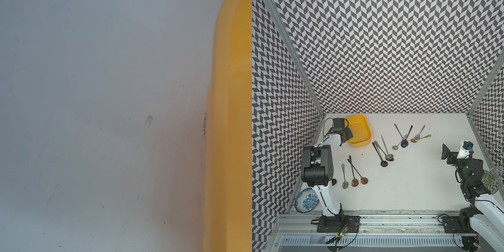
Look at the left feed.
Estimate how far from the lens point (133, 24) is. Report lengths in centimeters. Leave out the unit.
19.9
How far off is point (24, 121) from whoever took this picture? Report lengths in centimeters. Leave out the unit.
18.4
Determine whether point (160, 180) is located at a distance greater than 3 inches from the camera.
yes
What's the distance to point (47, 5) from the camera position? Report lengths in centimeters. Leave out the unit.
20.9
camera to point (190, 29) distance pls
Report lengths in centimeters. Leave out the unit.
19.4
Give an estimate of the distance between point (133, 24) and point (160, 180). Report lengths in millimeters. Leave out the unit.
123
